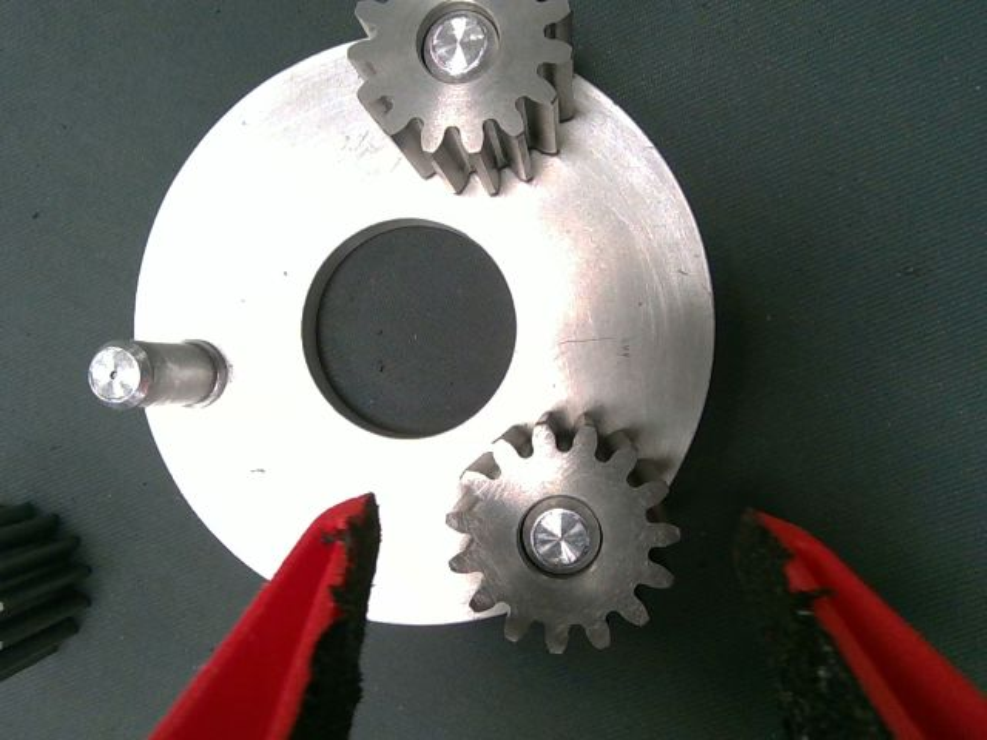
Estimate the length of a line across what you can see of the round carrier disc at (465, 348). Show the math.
True span ≈ 13.2 cm
Edge pixels: (136, 303), (706, 381)
Span in pixels = √((706 − 136)² + (381 − 303)²) = 575 px
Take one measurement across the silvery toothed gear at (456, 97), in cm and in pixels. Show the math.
True span ≈ 4.2 cm
Edge pixels: (360, 97), (572, 97)
Span in pixels = 572 − 360 = 212 px
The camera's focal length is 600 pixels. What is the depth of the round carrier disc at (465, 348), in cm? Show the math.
Depth = focal length × true span / span in pixels = 600 × 13.2 / 575 = 13.8 cm
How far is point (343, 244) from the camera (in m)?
0.137
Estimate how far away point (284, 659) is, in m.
0.065
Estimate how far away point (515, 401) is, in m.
0.132
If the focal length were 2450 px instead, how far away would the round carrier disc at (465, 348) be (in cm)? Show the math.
Depth = focal length × true span / span in pixels = 2450 × 13.2 / 575 = 56.2 cm
